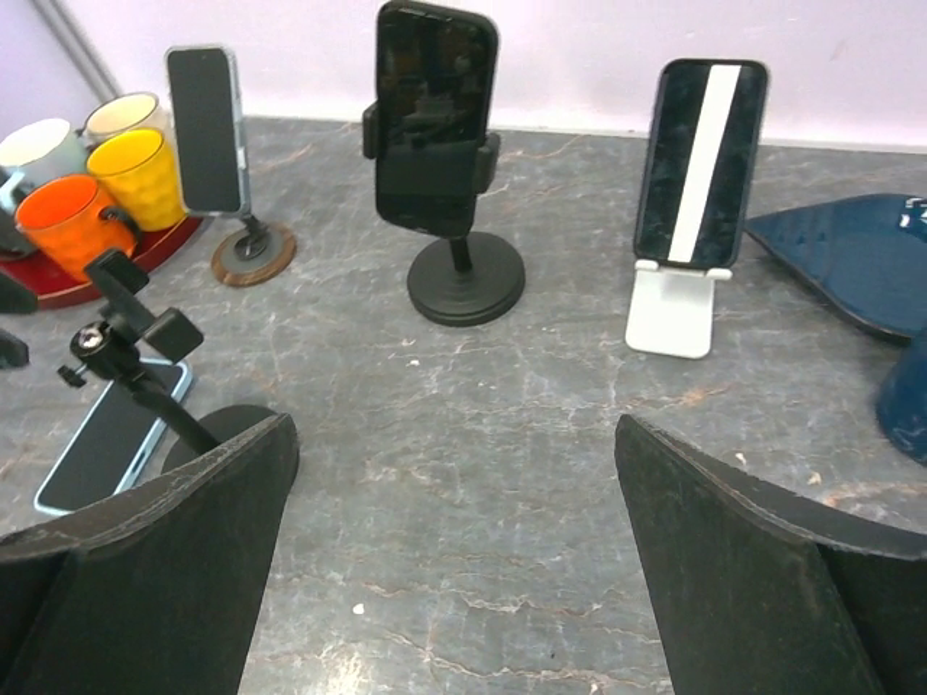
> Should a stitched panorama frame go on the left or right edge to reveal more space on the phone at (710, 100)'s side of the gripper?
right
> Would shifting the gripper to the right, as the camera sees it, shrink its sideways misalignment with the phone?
yes
